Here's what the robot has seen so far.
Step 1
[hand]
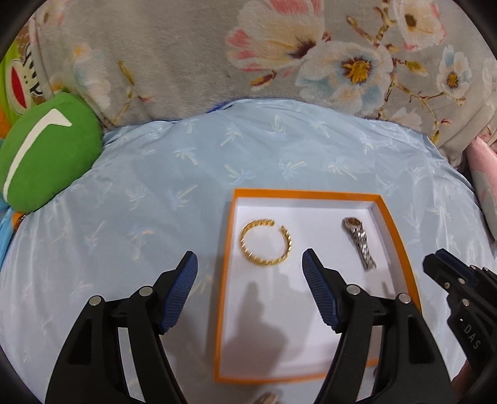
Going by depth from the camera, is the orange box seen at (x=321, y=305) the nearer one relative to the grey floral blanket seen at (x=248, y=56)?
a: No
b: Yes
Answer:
b
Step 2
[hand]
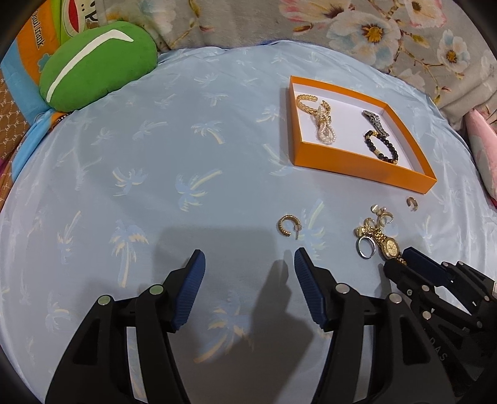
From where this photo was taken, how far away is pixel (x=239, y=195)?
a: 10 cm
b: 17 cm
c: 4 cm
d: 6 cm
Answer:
b
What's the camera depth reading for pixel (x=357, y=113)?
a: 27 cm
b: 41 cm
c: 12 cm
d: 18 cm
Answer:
a
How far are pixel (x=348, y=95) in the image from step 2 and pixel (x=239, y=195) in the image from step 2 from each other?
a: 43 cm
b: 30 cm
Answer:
b
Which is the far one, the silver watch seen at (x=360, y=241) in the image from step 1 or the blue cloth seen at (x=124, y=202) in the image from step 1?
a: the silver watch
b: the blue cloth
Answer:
b
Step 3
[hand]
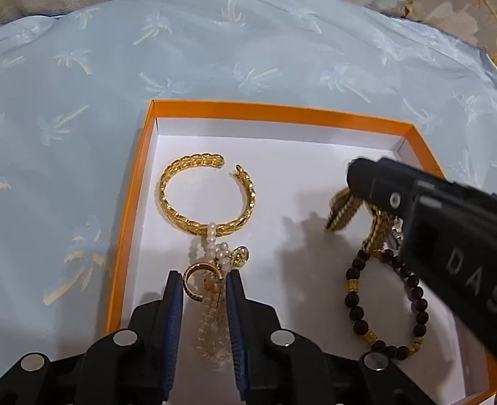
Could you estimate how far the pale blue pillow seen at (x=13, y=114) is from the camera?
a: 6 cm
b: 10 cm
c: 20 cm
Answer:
c
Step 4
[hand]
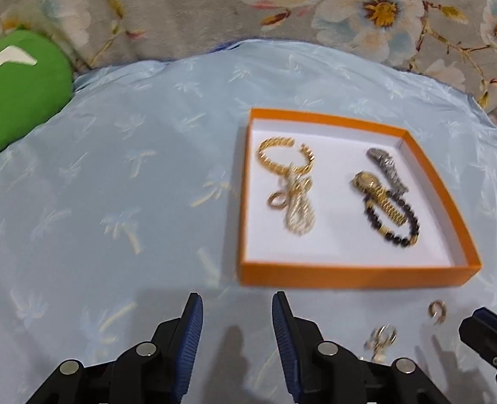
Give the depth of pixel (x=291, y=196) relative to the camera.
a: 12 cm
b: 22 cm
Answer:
b
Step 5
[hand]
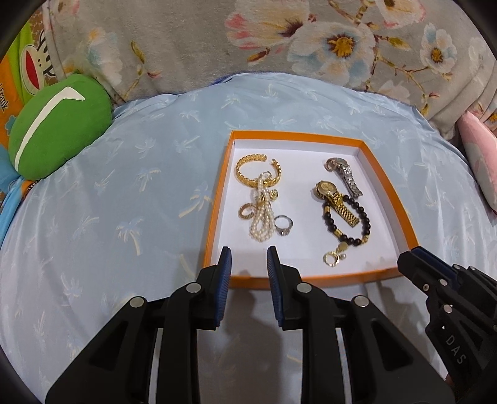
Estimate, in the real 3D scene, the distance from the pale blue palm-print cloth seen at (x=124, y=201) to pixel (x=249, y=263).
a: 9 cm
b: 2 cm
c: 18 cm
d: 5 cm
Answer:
c
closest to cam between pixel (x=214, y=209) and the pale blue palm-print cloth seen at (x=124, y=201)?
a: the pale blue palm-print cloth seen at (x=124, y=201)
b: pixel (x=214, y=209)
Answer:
b
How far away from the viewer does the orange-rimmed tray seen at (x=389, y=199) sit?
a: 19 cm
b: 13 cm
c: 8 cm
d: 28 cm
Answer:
a
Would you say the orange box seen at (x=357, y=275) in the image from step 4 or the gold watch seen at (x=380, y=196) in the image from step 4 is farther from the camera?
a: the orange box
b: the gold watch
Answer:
b
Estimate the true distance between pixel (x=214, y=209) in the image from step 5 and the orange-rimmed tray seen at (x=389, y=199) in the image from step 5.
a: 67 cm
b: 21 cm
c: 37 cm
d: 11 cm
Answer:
b
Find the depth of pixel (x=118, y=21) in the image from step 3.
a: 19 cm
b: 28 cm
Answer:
b
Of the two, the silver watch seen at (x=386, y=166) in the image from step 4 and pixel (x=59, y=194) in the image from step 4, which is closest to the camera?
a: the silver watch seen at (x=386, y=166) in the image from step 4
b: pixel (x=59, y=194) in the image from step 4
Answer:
b
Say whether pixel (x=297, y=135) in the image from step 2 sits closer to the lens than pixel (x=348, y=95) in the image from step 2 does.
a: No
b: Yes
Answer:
b
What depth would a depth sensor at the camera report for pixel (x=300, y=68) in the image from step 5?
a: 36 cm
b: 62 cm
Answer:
a
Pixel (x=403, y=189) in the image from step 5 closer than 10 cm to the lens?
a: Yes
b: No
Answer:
b
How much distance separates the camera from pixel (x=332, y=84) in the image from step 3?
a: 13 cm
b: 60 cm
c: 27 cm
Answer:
c
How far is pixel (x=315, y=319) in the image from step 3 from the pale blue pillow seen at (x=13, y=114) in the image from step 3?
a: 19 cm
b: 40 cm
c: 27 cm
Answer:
c
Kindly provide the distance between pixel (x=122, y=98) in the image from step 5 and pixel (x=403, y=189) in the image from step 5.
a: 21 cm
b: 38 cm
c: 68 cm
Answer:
c
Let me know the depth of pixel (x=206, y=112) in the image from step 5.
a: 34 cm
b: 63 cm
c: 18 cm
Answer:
a
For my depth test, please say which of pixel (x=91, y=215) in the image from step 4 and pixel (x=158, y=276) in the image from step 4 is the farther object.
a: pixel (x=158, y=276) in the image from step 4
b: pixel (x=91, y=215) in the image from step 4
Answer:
b
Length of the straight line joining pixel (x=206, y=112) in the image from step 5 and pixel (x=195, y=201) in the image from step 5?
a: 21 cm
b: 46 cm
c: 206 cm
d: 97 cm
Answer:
a
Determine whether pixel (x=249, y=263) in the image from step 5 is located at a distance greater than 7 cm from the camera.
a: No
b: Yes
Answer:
b
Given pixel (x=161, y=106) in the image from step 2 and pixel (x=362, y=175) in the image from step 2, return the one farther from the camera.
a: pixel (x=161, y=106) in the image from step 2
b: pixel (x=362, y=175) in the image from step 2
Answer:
a
